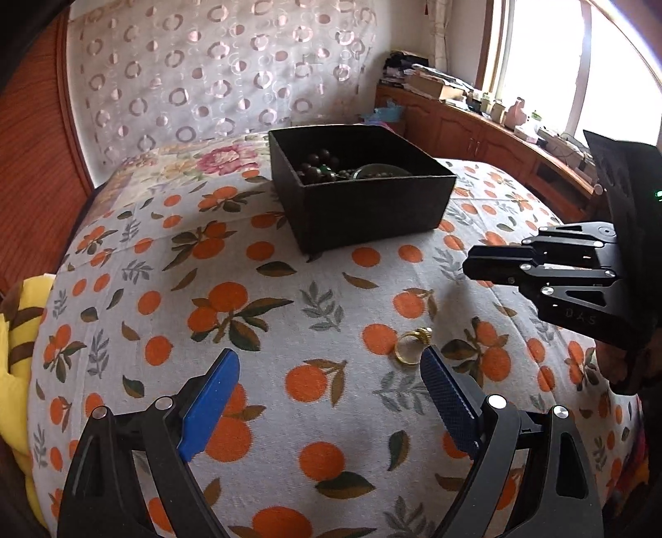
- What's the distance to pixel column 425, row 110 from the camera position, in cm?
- About 139.3 cm.
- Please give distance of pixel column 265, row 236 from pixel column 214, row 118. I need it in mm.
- About 1945 mm.
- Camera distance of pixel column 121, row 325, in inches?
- About 5.2 in.
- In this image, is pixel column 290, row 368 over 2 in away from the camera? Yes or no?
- Yes.
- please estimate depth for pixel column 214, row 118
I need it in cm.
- About 148.6 cm.
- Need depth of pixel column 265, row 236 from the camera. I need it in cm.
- About 19.6 cm.
